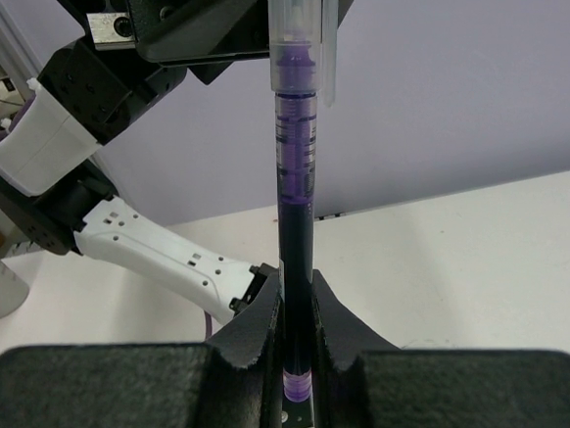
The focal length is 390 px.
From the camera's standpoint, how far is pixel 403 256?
1.937 ft

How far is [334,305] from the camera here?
0.348 feet

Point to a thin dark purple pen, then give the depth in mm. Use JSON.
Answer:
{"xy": [296, 177], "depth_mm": 100}

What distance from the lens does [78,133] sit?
0.291m

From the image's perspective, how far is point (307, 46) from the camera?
8.7 cm

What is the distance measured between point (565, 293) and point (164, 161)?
62.3cm

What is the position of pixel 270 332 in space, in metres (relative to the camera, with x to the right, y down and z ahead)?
(-0.003, 0.027, 0.089)

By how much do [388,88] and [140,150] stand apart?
0.399 m

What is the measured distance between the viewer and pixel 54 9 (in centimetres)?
48.9

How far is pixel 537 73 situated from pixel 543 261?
287 millimetres

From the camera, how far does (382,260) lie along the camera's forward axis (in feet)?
1.949

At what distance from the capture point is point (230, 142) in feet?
2.055

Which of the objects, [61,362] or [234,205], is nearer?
[61,362]

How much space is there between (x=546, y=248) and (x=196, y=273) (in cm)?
49.9

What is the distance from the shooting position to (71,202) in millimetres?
413

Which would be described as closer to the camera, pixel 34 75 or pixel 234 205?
pixel 34 75

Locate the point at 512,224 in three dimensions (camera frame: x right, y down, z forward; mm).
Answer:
(360, 17, 589)

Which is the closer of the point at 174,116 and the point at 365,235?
the point at 174,116
